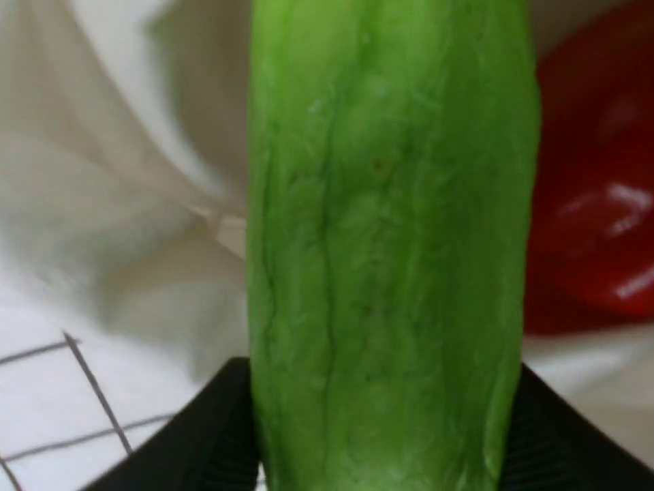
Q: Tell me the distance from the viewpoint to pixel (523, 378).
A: 4.1 inches.
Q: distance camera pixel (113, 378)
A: 8.1 inches.
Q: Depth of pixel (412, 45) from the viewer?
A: 3.0 inches.
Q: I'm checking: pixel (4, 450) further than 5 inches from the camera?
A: Yep.
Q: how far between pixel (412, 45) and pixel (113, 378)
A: 6.5 inches.
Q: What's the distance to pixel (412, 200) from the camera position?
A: 3.1 inches.
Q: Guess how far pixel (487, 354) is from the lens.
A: 3.4 inches.
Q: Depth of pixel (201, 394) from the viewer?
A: 3.9 inches.
